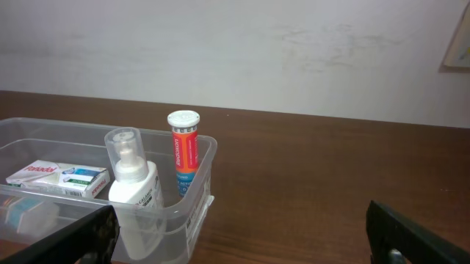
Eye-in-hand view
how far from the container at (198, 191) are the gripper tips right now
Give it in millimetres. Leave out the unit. 136
